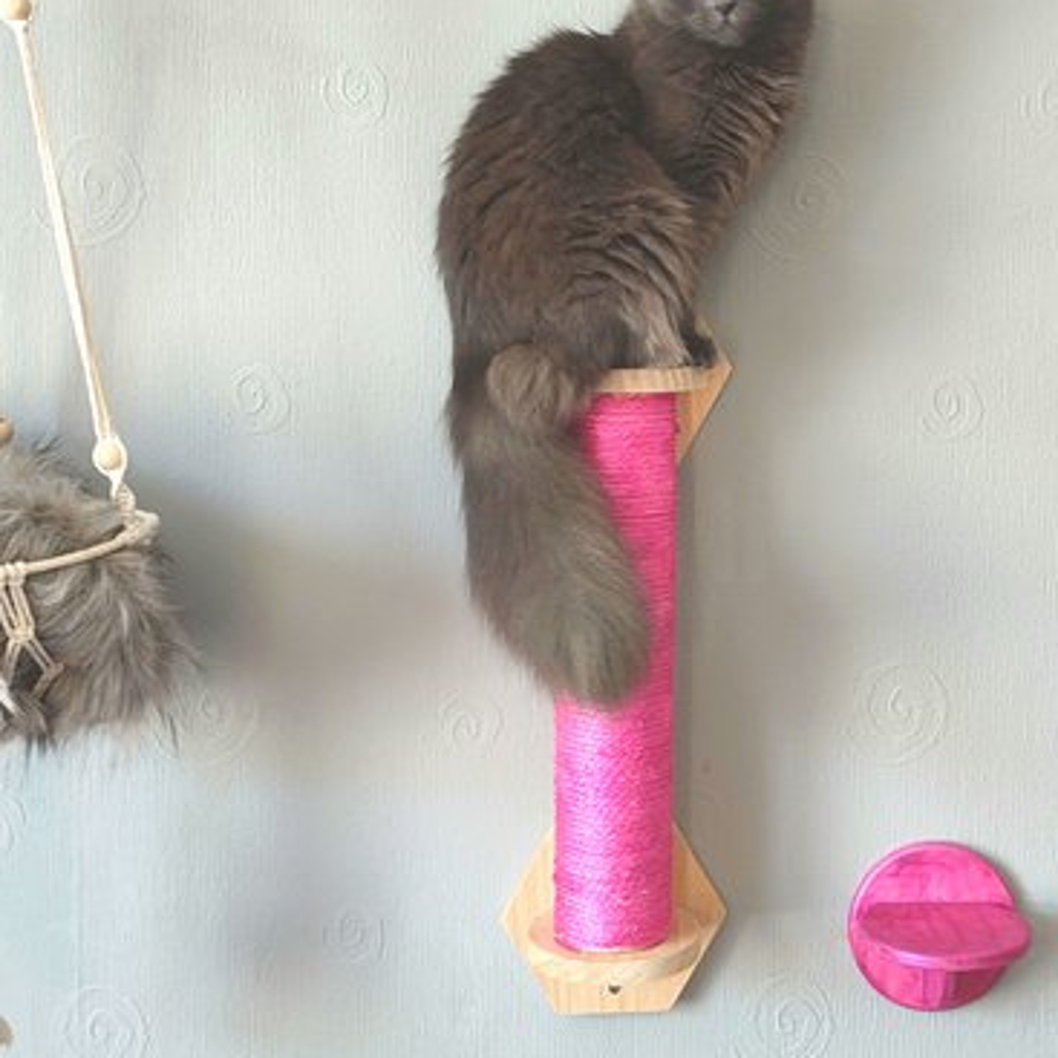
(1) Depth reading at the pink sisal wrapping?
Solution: roughly 5.6 feet
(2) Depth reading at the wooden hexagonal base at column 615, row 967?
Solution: roughly 5.6 feet
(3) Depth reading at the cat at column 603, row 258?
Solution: roughly 5.5 feet
